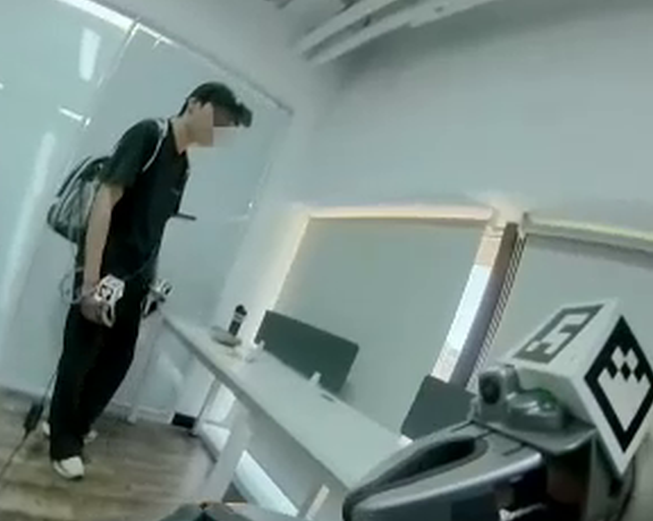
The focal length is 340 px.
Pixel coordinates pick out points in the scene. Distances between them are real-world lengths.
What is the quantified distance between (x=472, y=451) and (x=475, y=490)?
1.98 inches

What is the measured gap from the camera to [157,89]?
1.852m

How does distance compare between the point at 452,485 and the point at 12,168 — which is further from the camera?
the point at 12,168

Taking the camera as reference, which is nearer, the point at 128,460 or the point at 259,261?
the point at 128,460

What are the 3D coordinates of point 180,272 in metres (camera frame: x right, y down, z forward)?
(-0.878, 0.052, 1.987)

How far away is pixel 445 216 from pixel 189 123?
1.213 m

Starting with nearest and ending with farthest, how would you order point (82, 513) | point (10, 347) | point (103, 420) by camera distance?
point (82, 513)
point (10, 347)
point (103, 420)

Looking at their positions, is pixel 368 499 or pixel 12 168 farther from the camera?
pixel 12 168

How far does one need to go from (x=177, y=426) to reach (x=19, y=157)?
6.551 ft

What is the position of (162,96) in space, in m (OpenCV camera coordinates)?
(-0.892, -1.030, 1.873)

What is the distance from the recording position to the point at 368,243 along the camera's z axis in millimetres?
2036

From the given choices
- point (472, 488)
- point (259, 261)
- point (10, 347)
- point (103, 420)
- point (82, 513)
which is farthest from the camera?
point (259, 261)

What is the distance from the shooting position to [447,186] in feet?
5.424

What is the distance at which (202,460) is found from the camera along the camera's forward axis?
68.25 inches

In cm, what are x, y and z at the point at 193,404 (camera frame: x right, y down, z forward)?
(-89.6, 100.8, 214.0)

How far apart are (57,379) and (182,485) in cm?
85.6

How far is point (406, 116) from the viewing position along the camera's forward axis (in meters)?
2.045

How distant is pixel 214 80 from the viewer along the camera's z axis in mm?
2080

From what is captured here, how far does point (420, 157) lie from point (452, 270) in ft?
1.977

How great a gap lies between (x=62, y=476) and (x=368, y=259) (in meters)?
1.872

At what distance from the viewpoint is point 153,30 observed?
1.809 m

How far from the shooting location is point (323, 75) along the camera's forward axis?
2.590 meters

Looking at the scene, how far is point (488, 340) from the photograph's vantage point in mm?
1381
